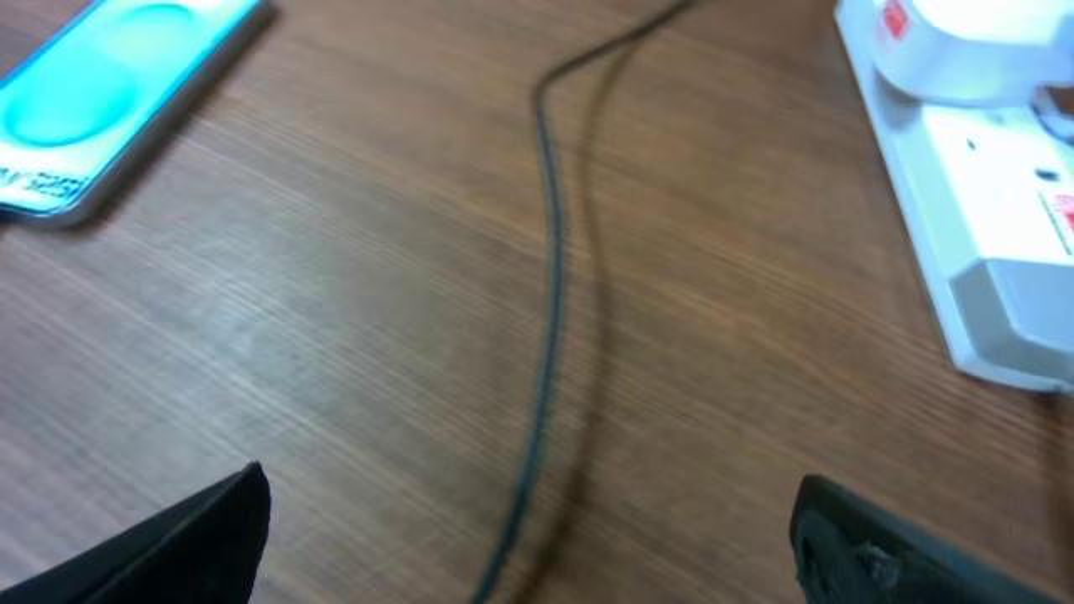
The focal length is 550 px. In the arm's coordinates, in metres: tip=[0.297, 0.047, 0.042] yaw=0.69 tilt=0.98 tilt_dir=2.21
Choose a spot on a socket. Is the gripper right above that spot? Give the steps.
Socket: pixel (990, 218)
Going straight down, the gripper lands at: (515, 543)
Gap right in the image ≈ 0.153 m
Gap up in the image ≈ 0.096 m
Image right, in the arm's axes = (cos(yaw), sin(yaw)) = (cos(0.69), sin(0.69)) = (0.771, 0.637)
Image up, in the arm's axes = (-sin(yaw), cos(yaw)) = (-0.637, 0.771)
Move = gap right * image right + gap up * image up = 0.153 * (0.771, 0.637) + 0.096 * (-0.637, 0.771) = (0.057, 0.171) m
New position = tip + move = (0.297, 0.047) + (0.057, 0.171) = (0.354, 0.218) m
Distance to move = sqrt(0.057^2 + 0.171^2) = 0.180 m
Lined up (within 0.02 m)? 0.180 >= 0.02, so no
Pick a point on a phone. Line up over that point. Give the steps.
Phone: pixel (101, 93)
Going straight down, the gripper lands at: (515, 543)
Gap right in the image ≈ -0.163 m
Gap up in the image ≈ 0.157 m
Image right, in the arm's axes = (cos(yaw), sin(yaw)) = (cos(0.69), sin(0.69)) = (0.771, 0.637)
Image up, in the arm's axes = (-sin(yaw), cos(yaw)) = (-0.637, 0.771)
Move = gap right * image right + gap up * image up = -0.163 * (0.771, 0.637) + 0.157 * (-0.637, 0.771) = (-0.226, 0.017) m
New position = tip + move = (0.297, 0.047) + (-0.226, 0.017) = (0.071, 0.064) m
Distance to move = sqrt((-0.226)^2 + 0.017^2) = 0.227 m
Lined up before the move (within 0.02 m)? 0.227 >= 0.02, so no
